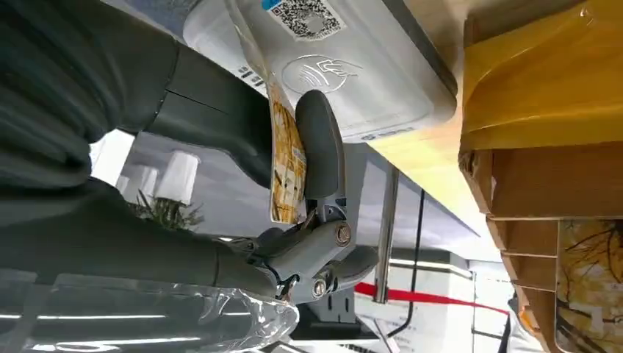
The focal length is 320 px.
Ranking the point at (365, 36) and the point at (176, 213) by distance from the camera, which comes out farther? point at (176, 213)
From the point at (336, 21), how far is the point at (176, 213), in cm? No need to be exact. 280
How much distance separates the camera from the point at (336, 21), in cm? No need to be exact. 11
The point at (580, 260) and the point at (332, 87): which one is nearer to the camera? point at (580, 260)
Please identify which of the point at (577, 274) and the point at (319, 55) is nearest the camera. point at (577, 274)
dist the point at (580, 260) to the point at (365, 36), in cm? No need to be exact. 10
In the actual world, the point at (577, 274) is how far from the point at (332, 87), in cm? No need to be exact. 11
